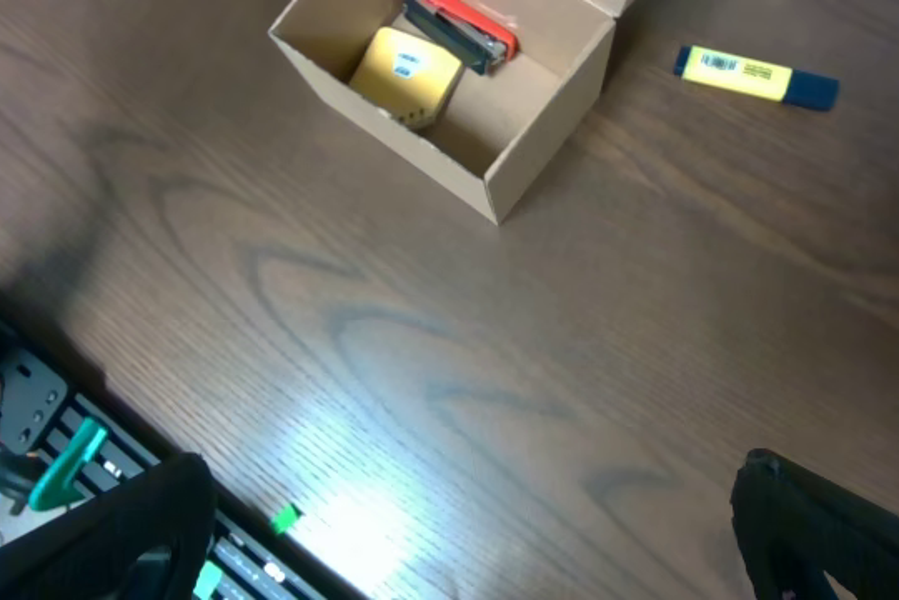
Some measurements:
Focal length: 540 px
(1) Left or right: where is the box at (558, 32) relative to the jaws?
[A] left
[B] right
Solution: [B] right
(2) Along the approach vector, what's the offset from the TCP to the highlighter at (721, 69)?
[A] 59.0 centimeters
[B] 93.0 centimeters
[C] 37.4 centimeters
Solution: [C] 37.4 centimeters
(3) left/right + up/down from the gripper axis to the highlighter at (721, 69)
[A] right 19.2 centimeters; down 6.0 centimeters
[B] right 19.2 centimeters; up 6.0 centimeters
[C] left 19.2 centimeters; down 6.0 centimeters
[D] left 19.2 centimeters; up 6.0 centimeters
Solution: [B] right 19.2 centimeters; up 6.0 centimeters
